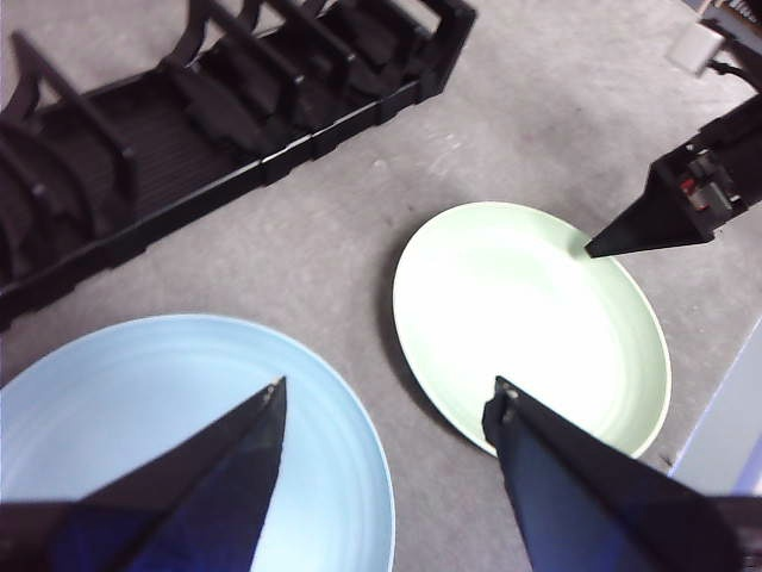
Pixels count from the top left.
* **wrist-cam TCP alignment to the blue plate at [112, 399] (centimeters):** left 14.5, down 8.3
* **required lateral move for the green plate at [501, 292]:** right
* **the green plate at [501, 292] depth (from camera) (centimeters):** 39.3
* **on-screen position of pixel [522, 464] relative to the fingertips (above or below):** below
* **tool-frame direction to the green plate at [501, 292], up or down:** down
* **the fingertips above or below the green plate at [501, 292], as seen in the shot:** below
